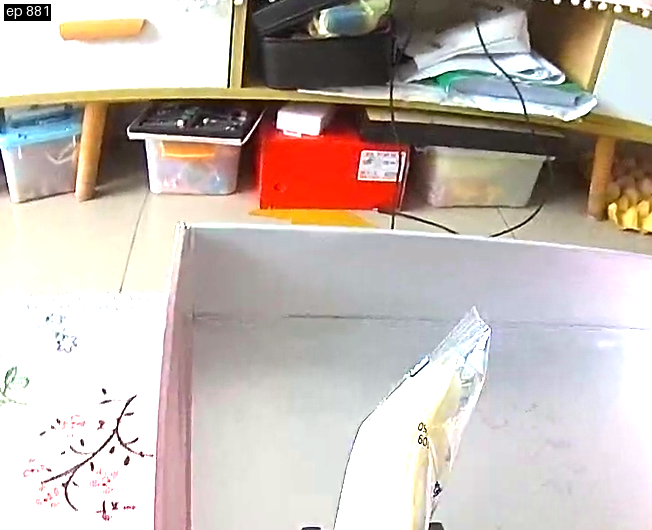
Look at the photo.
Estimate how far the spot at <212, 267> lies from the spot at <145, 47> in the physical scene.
Just about 71.2 cm.

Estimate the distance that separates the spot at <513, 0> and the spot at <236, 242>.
Close to 87.3 cm.

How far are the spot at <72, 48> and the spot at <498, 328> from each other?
Around 78.4 cm, point to point.

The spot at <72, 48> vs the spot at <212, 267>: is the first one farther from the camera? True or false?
True

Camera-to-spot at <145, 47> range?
Looks like 86.6 cm.

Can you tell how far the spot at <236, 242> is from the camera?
I'd say 25.7 cm.

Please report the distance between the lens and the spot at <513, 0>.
Roughly 95.4 cm.

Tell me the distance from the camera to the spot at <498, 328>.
It's 29.5 cm away.

